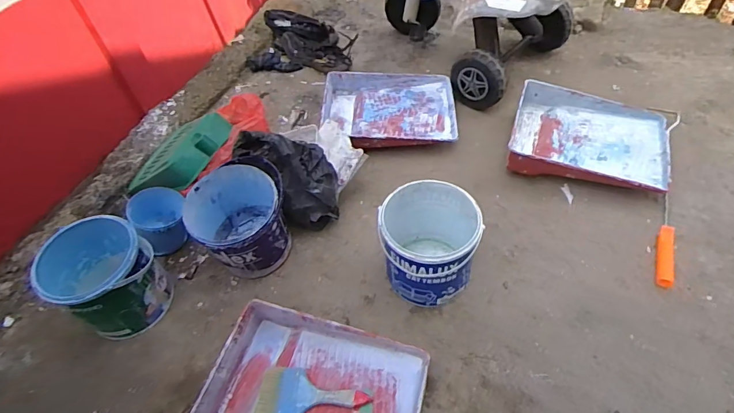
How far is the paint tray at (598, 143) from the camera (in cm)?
111.0
